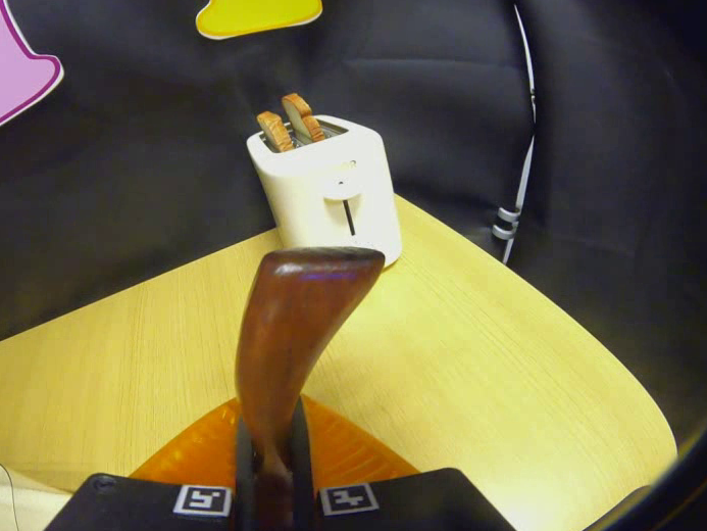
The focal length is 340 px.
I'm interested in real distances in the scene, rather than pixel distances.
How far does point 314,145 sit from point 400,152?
9.16 inches

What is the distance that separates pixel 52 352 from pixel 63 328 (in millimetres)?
58

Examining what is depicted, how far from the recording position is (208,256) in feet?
1.532

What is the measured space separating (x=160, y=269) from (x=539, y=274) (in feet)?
2.162

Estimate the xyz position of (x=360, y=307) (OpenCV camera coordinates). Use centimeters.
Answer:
(0.8, 4.9, 33.6)

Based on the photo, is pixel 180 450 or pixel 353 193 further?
pixel 353 193

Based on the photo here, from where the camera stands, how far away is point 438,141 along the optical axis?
48.1 centimetres

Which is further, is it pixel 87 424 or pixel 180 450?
pixel 87 424

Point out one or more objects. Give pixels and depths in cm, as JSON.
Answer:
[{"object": "cream toaster", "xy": [329, 189], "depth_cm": 28.3}, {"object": "dark reddish-brown wooden spoon", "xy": [287, 333], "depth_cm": 8.0}, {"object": "pale yellow wood-grain table", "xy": [473, 373], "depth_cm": 25.3}]

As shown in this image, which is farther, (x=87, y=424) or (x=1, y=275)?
(x=1, y=275)

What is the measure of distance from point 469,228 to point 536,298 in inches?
12.90

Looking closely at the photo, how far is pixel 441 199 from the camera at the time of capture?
55.9cm

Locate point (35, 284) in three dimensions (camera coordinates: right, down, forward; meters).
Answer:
(-0.469, 0.037, 0.316)

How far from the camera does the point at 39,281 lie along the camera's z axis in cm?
31.8

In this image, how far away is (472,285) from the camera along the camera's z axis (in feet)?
1.096

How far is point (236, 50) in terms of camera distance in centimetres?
29.0

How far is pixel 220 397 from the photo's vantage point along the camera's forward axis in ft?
0.863

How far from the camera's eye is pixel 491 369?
253 millimetres
